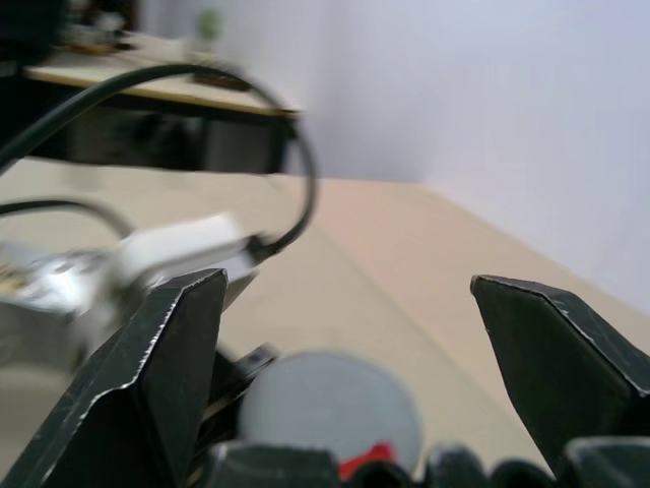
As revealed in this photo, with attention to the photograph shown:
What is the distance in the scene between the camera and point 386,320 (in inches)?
15.80

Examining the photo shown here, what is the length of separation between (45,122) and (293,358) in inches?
4.67

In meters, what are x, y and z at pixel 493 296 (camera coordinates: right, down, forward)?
(0.041, 0.013, 0.094)

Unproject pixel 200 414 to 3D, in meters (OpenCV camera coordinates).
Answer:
(-0.024, 0.035, 0.080)

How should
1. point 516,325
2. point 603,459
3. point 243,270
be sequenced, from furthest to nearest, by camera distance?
point 243,270
point 516,325
point 603,459

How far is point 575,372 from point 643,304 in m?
0.658

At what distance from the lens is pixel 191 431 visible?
2.94 inches

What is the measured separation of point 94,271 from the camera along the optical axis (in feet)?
0.631

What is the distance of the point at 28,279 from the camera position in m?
0.182

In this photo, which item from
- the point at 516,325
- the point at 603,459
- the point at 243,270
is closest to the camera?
the point at 603,459

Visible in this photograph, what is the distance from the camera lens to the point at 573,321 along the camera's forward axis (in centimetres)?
6.9

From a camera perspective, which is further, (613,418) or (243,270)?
(243,270)

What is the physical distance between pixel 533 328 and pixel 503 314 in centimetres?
1.2

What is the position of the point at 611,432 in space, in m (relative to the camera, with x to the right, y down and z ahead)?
(0.044, 0.029, 0.060)

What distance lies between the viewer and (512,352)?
0.086m

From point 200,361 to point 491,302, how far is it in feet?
0.220

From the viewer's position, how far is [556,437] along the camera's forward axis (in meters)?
0.072

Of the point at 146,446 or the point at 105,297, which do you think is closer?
the point at 146,446

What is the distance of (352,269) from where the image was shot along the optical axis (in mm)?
477

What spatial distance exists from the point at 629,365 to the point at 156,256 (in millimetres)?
128

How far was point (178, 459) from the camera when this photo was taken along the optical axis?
0.068m

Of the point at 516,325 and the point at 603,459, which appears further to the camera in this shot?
the point at 516,325

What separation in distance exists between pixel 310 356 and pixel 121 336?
0.081m
